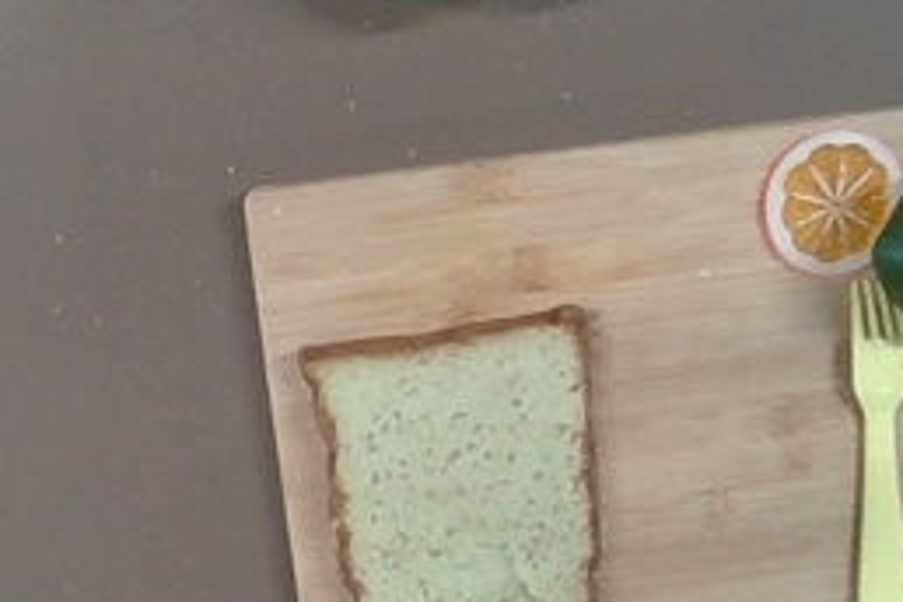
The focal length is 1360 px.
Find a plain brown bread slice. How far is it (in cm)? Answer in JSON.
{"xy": [460, 442], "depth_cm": 55.1}
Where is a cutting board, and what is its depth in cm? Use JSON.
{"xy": [715, 348], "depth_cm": 55.5}
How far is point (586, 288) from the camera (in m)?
0.550
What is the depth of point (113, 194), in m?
0.552
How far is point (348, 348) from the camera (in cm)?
55.2
